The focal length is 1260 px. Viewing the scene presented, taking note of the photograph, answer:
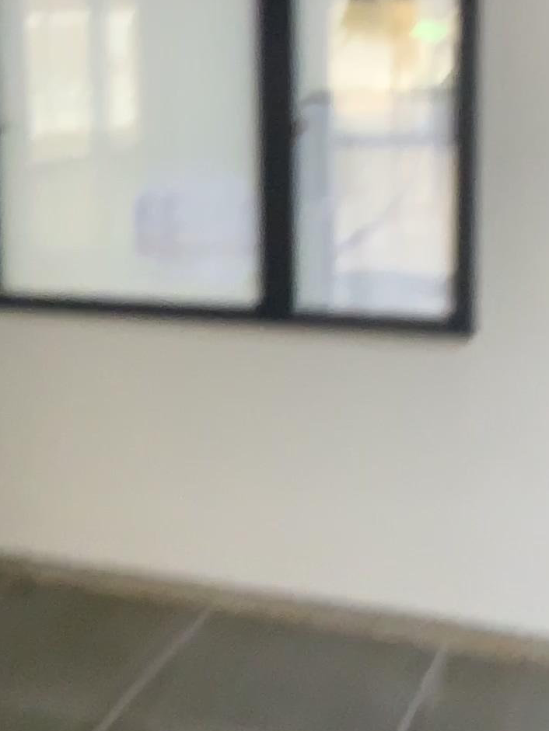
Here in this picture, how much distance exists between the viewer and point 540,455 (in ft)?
11.3

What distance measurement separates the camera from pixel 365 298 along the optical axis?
3.49 meters

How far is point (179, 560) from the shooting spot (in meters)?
3.89

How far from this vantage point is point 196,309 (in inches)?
144

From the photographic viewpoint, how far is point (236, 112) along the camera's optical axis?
11.5ft

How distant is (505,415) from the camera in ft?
11.3

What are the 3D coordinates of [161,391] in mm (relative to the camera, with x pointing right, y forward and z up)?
(-339, 3786, -78)

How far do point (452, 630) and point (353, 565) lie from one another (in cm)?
32

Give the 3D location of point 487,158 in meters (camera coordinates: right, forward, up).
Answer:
(0.56, 3.29, 0.54)

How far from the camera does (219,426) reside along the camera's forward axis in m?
3.75

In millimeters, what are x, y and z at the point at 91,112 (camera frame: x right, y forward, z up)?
(-539, 3643, 748)

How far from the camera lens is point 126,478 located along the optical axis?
3895 mm

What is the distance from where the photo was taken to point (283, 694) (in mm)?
3258
